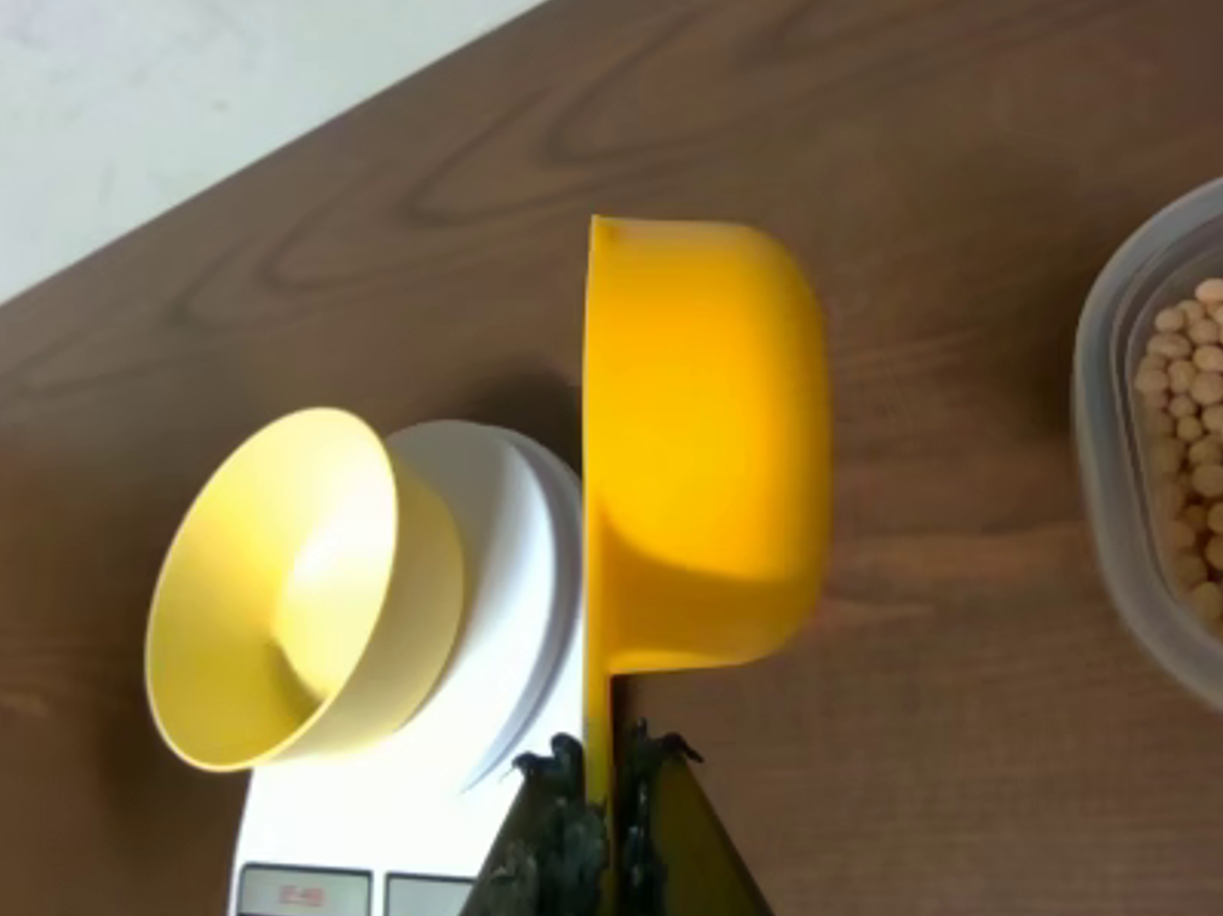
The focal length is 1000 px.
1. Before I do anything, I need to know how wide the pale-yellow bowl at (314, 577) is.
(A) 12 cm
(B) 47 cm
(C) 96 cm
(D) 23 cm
A
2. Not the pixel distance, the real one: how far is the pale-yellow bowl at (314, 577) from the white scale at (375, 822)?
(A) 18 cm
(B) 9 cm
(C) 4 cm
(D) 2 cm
B
